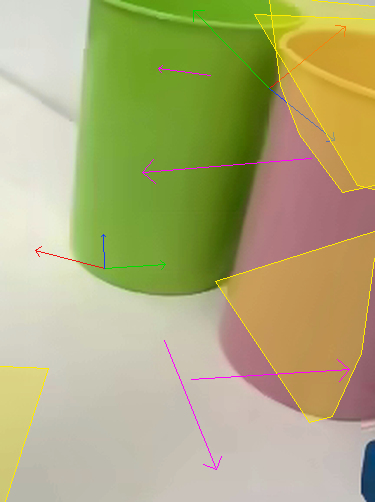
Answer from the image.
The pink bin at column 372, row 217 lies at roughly 399 mm from the camera.
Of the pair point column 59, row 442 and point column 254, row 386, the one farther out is point column 254, row 386.
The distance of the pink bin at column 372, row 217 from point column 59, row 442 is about 226 mm.
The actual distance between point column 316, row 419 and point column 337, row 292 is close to 100 mm.
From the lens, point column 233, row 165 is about 521 mm away.
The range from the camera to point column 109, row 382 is 462 mm.
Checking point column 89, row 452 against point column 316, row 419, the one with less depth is point column 89, row 452.
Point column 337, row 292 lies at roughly 428 mm from the camera.
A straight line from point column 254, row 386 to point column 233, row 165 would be 163 mm long.
